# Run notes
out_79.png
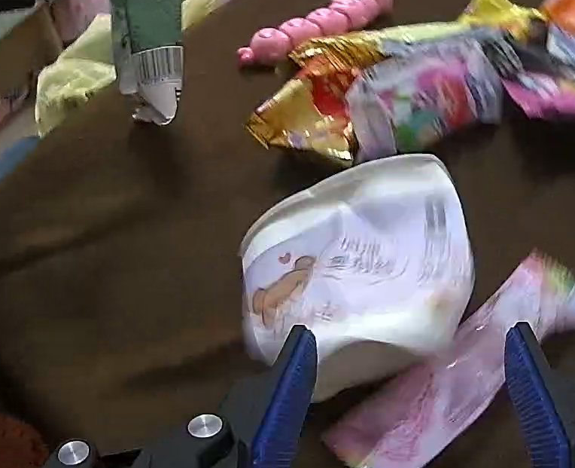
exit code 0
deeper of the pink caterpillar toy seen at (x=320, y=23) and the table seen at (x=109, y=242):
the pink caterpillar toy
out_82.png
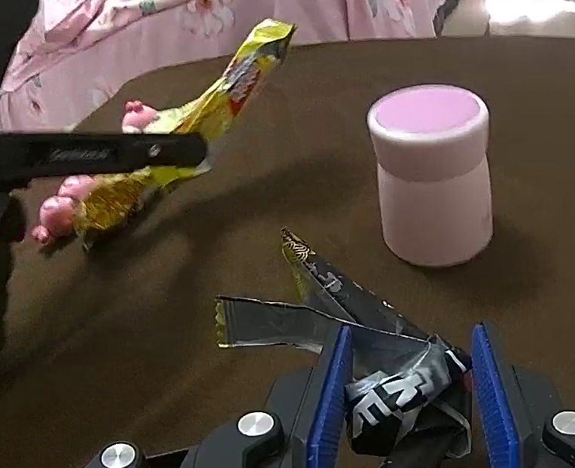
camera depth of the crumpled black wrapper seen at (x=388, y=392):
10.1 cm
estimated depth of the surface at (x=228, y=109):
26.6 cm
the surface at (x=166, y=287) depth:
24.0 cm
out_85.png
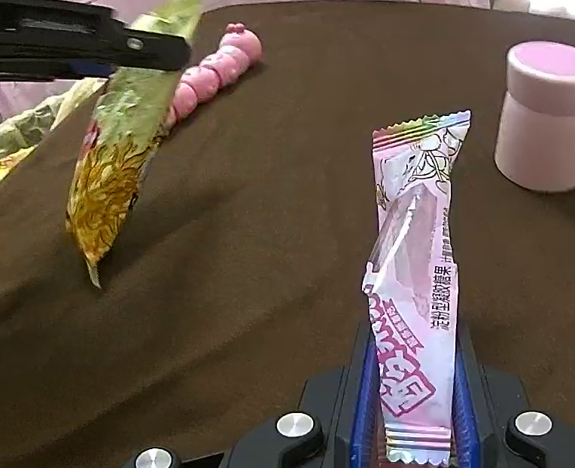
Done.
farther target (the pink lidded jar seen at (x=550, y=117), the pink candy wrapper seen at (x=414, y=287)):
the pink lidded jar
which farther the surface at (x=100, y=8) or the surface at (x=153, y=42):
the surface at (x=153, y=42)
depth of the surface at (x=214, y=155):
29.3 cm
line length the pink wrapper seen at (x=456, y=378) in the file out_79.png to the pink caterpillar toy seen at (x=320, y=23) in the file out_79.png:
27.2 cm
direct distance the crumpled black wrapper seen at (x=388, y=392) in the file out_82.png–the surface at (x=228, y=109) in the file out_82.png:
20.6 cm
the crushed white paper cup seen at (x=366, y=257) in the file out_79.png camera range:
14.9 cm
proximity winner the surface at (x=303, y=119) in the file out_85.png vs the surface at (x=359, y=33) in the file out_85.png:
the surface at (x=303, y=119) in the file out_85.png
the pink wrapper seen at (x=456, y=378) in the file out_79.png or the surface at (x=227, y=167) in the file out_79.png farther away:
the surface at (x=227, y=167) in the file out_79.png
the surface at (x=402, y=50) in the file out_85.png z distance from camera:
36.7 cm
